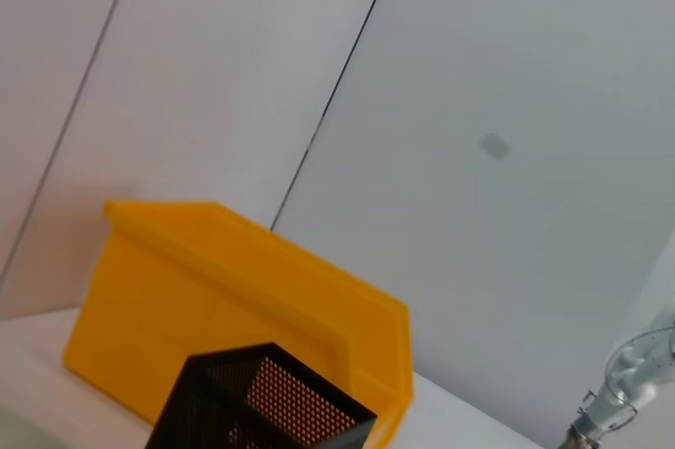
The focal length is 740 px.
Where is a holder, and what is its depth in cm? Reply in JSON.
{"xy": [251, 426], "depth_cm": 31.6}
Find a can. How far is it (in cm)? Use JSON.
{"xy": [246, 316], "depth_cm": 44.8}
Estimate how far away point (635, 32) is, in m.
0.76
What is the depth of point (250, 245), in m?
0.59
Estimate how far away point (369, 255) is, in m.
0.84
